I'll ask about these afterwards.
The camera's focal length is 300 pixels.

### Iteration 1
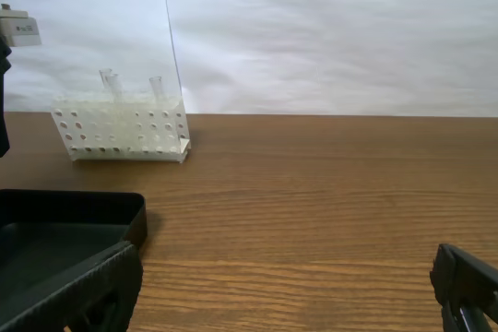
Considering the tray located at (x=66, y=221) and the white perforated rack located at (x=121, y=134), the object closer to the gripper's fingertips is the tray.

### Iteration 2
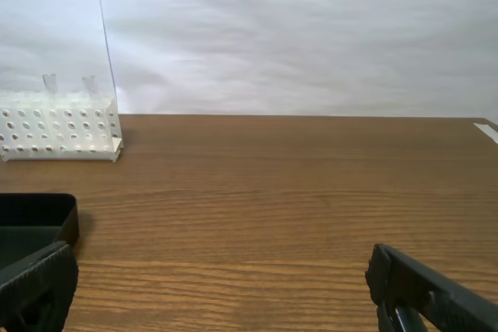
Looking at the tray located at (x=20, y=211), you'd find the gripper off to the right in this shot.
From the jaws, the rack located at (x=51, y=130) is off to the left as seen in the photo.
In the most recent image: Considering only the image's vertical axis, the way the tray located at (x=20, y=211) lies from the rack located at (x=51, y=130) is down.
